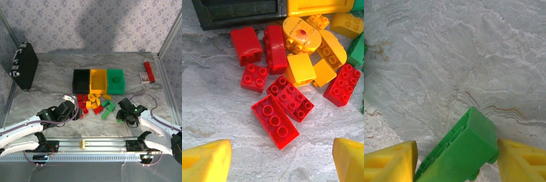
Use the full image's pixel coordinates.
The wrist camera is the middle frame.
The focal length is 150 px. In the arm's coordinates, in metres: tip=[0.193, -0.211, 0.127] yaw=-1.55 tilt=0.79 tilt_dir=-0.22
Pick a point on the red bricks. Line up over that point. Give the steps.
Red bricks: pixel (275, 120)
Spot straight below the gripper: (261, 143)
Offset right in the image: about 0.014 m
Offset up in the image: about 0.028 m
Image right, in the arm's axes = (cos(yaw), sin(yaw)) = (cos(-1.55), sin(-1.55)) = (0.021, -1.000)
Image up, in the arm's axes = (-sin(yaw), cos(yaw)) = (1.000, 0.021)
Move = offset right * image right + offset up * image up = 0.014 * (0.021, -1.000) + 0.028 * (1.000, 0.021) = (0.028, -0.013) m
New position = tip + move = (0.193, -0.211) + (0.028, -0.013) = (0.221, -0.224) m
Length of the move = sqrt(0.028^2 + (-0.013)^2) = 0.031 m
Lined up before the move (within 0.02 m)? 0.031 >= 0.02, so no
